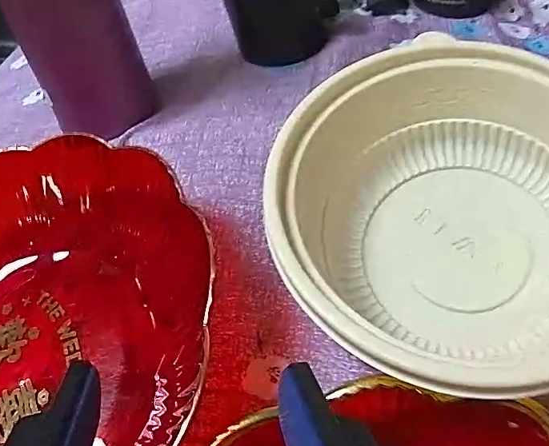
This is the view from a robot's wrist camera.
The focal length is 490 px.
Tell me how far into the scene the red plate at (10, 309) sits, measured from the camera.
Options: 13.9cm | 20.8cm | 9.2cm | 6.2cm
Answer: 20.8cm
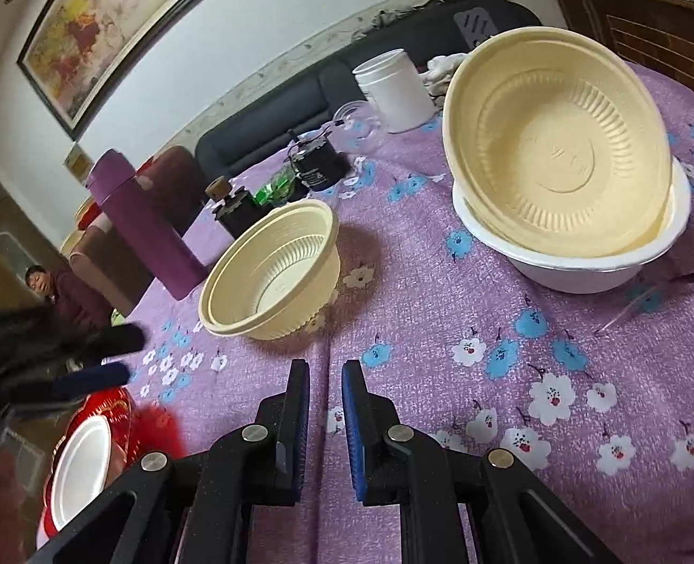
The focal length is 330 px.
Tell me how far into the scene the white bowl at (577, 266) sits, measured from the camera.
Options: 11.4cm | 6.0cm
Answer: 11.4cm
